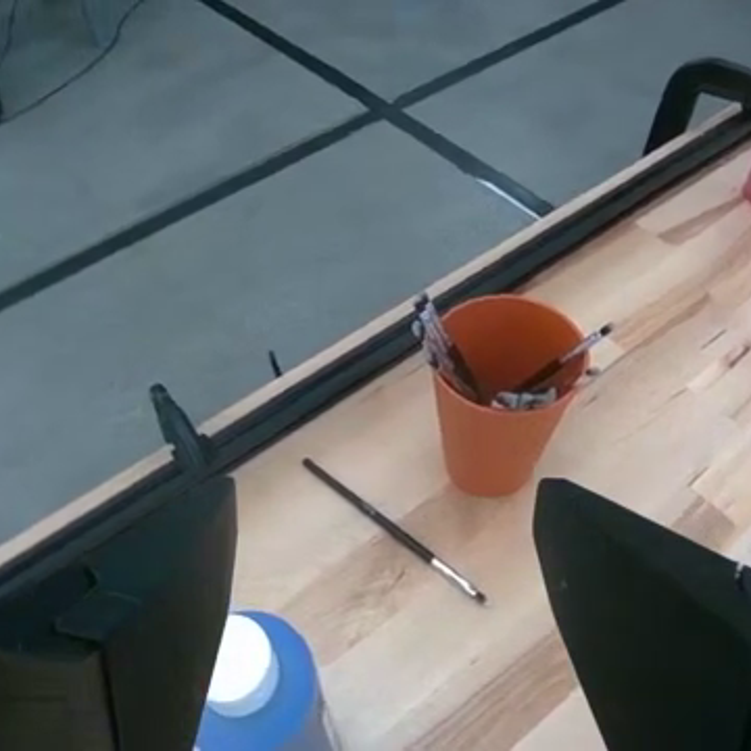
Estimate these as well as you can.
The z-distance from the camera to the blue bottle is 22.1 cm.
The orange plastic cup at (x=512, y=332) is located 29.2 cm from the end effector's fingertips.
Taken left-right from the claw, the blue bottle is located 3.4 cm left.
